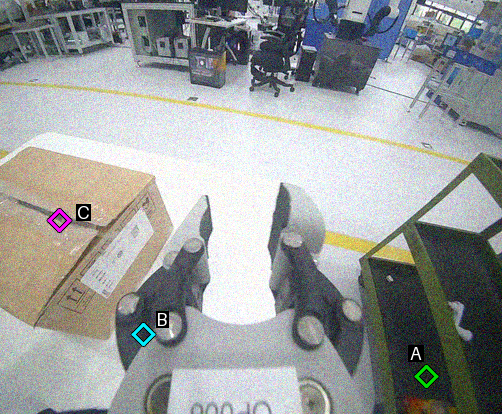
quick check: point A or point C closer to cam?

point C

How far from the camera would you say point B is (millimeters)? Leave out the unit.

61

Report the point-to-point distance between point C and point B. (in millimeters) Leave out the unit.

300

